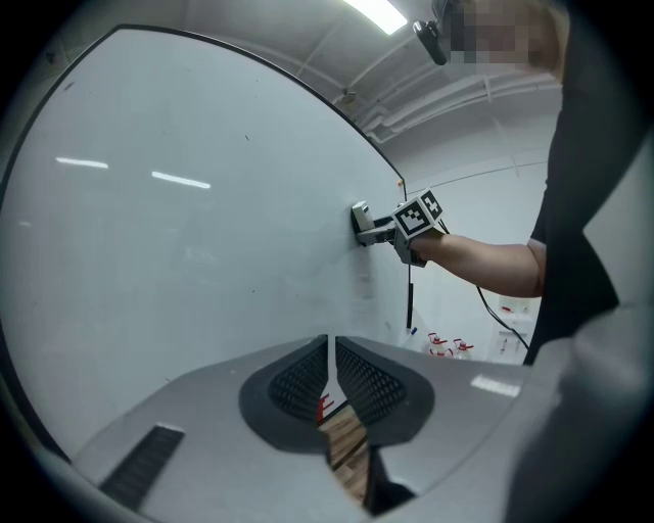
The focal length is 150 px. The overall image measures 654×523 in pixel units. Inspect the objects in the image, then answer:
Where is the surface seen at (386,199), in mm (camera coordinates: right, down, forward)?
(232, -243, 571)

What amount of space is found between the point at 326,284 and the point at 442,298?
160.5 centimetres

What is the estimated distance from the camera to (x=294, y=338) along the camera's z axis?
26.1 cm

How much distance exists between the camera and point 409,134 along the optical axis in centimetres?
171.7

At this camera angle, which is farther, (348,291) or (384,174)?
(384,174)

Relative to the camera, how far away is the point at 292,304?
0.859ft

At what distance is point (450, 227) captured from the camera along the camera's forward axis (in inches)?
53.58

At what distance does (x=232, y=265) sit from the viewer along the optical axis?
0.194m

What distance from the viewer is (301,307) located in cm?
27.6

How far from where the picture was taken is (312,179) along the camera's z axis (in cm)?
30.2

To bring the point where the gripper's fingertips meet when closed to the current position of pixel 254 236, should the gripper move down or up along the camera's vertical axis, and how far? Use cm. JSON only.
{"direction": "up", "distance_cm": 9.0}

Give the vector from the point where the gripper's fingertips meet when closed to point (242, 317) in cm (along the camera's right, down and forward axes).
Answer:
(-13.2, 2.9, 9.0)

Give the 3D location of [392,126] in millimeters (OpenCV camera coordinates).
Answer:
(757, -1584, 1397)

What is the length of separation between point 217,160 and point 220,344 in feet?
0.862

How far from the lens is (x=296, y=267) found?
0.890 feet

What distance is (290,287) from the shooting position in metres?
0.261

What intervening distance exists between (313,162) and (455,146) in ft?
6.817

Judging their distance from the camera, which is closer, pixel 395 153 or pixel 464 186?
pixel 464 186

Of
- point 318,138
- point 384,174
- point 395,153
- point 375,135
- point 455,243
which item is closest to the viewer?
point 455,243

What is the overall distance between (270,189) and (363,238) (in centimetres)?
24.3

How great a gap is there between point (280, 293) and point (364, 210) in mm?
276

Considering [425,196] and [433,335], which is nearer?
[425,196]

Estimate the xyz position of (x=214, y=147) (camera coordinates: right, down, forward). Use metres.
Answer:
(-0.169, -0.167, 0.166)

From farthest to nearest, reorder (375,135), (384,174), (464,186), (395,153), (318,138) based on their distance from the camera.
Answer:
(395,153) > (375,135) > (464,186) > (384,174) > (318,138)

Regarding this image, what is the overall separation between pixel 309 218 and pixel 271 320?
198mm

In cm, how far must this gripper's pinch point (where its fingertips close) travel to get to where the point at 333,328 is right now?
24.6

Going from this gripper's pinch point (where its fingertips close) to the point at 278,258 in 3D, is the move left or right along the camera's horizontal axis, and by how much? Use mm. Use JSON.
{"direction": "left", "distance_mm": 90}
